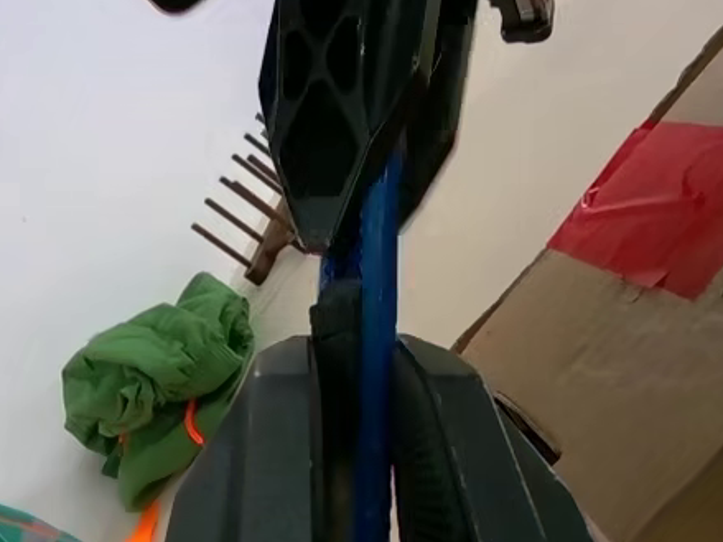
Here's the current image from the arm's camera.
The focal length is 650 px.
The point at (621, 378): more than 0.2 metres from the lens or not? no
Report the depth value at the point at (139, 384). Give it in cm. 48.1 centimetres
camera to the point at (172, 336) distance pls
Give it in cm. 51.1 centimetres
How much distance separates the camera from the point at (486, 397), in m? 0.078 metres
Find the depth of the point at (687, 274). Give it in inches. 5.6 inches
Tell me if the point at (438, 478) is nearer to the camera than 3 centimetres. no
